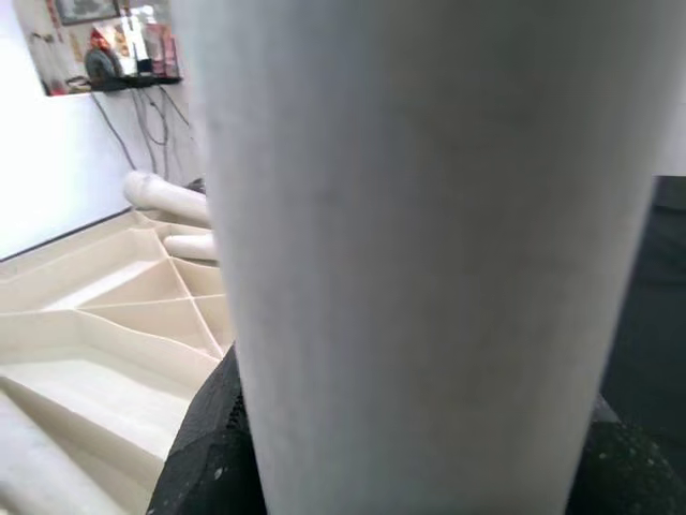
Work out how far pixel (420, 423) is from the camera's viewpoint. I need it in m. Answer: 0.054 m
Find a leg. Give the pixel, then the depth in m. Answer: (428, 216), 0.044 m
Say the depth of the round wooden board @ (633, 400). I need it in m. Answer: not in this picture
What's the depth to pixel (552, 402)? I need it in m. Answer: 0.055 m
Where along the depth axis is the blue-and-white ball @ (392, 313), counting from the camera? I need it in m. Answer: not in this picture
